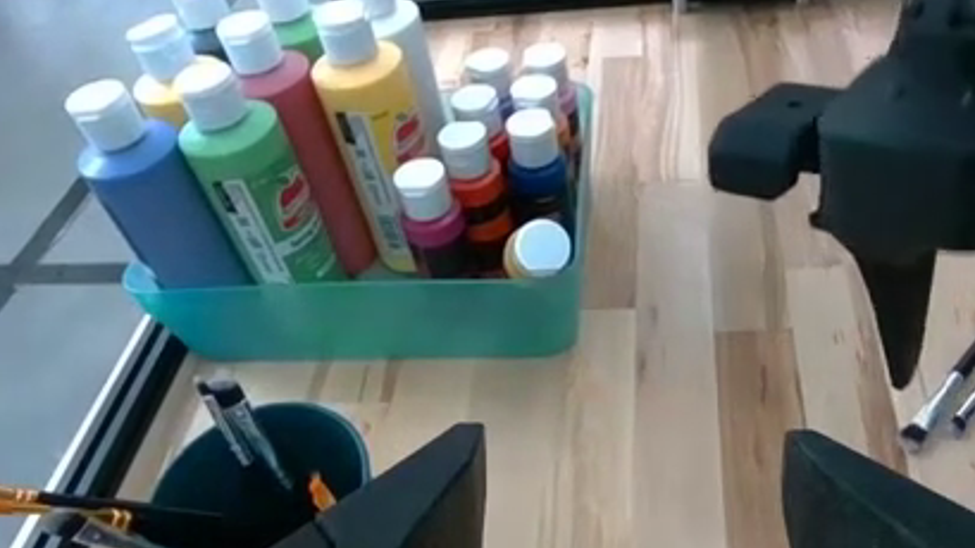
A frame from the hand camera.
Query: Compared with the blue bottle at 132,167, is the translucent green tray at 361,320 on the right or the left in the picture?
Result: right
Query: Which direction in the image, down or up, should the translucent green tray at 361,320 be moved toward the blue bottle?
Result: up
